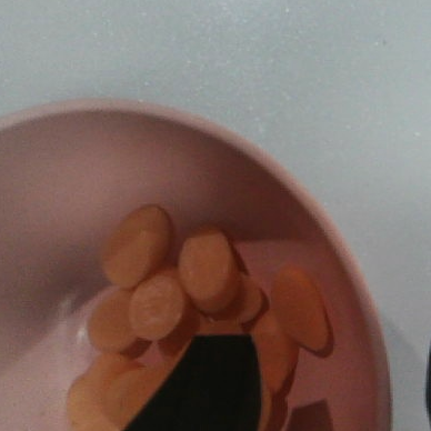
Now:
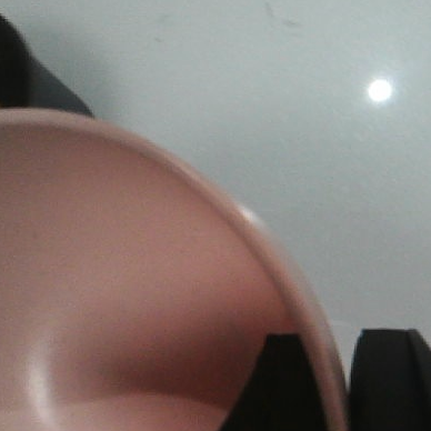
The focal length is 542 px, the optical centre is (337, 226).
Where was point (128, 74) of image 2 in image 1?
out of view
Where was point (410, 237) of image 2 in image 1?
[140, 57]
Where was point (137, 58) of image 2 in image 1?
out of view
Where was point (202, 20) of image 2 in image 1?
out of view
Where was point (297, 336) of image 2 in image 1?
on the gripper
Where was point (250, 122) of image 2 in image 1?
out of view
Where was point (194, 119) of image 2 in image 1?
out of view
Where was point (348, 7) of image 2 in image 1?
out of view
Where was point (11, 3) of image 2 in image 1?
out of view
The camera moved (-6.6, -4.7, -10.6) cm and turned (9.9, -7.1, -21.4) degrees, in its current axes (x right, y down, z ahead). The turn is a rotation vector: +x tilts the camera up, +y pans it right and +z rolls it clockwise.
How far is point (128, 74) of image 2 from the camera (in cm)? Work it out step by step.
Match in image 1: out of view, so can't triangulate
Depth by eye ≈ 37.2 cm
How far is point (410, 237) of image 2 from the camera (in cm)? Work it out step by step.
Match in image 1: (140, 57)
Lens distortion: small
Corrected for the turn = (140, 57) rotated by (-9.9, 7.1, 21.4) degrees = (271, 114)
Disparity in x = 271 - 410 = -139 px
Pixels from centre = 271 - 337 = -66 px
Depth = (focal length × move right - pixels from centre × move ahead) / disparity = (542 × (-6.6) - (-66) × (-10.6)) / (-139) = (-3577.2 - 699.6) / (-139) = -4276.8 / (-139) = 30.8 cm
